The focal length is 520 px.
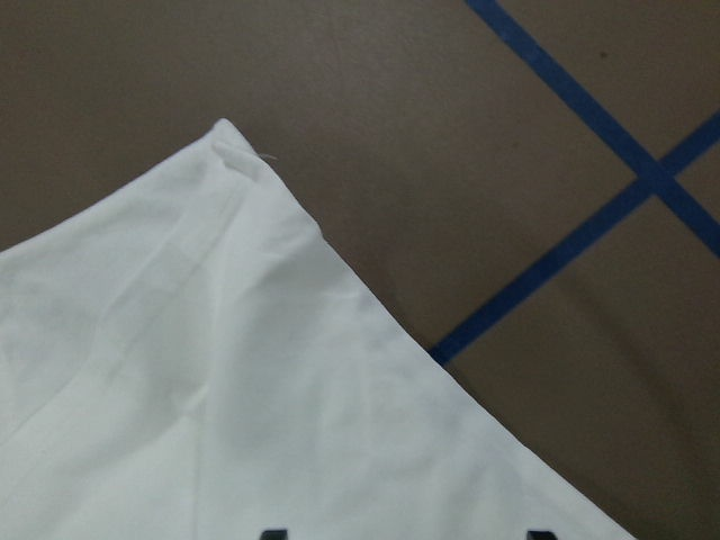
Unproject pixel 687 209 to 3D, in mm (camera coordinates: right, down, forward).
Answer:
(140, -25, 223)

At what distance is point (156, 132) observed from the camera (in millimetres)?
276

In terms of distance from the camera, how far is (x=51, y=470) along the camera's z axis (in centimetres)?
27.4

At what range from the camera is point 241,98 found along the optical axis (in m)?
0.267

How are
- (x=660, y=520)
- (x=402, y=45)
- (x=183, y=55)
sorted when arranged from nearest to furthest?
(x=660, y=520), (x=402, y=45), (x=183, y=55)

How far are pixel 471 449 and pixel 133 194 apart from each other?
8.30 inches

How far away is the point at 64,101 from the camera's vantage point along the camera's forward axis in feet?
0.944

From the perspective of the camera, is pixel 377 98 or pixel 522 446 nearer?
pixel 522 446

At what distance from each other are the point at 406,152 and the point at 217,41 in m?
0.118

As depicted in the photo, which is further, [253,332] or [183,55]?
[183,55]

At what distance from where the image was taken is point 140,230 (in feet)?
0.891

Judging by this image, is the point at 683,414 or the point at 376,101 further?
the point at 376,101

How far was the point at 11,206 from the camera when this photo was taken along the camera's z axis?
290 mm

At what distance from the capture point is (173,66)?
276mm

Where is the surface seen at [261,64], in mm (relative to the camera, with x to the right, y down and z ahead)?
(-51, -104, 266)

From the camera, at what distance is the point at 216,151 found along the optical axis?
26.1 centimetres

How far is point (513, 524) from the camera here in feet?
0.729

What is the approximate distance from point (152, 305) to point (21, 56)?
16.7cm

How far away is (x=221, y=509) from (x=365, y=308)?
11.7 cm

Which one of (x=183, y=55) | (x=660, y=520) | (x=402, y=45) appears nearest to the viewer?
(x=660, y=520)

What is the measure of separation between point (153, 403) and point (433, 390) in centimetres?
14.2

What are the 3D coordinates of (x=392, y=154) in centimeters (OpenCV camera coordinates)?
(1.5, -5.5, 25.0)

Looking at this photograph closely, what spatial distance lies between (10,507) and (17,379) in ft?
0.225
